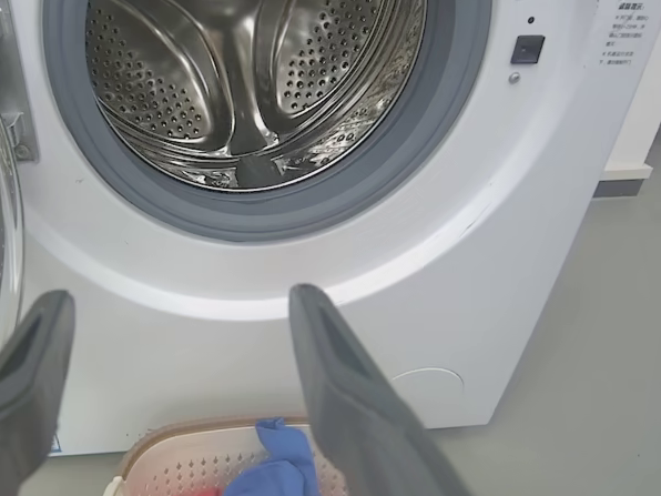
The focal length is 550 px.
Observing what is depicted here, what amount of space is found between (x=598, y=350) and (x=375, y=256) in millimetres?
551

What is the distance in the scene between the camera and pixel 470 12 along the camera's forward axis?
452 millimetres

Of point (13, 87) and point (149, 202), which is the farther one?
point (149, 202)

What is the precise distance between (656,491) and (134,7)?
0.905m

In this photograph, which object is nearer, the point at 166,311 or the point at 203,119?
the point at 166,311

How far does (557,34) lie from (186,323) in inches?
15.90

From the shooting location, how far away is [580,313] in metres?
1.015

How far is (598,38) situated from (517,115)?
0.259 ft

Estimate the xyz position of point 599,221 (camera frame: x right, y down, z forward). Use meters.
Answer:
(0.554, -0.054, 1.286)

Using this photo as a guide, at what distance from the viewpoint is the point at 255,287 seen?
1.778 feet

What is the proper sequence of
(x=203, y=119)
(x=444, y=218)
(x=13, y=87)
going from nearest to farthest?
(x=13, y=87) < (x=444, y=218) < (x=203, y=119)

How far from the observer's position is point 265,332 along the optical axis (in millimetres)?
557

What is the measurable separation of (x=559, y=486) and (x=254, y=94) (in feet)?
2.188

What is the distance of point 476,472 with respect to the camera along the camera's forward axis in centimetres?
71.4

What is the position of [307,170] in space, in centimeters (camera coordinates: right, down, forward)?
(-2.3, -7.4, 52.9)

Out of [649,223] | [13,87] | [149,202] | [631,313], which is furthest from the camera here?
[649,223]

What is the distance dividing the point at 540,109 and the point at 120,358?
45.5 centimetres

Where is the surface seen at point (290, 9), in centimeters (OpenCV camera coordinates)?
(-5.9, -34.1, 79.2)

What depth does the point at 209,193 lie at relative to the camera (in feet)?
1.618

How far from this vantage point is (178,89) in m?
0.791

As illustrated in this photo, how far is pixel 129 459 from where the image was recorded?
472 mm

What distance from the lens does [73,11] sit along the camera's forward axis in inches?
14.40

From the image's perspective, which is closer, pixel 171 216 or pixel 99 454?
pixel 171 216
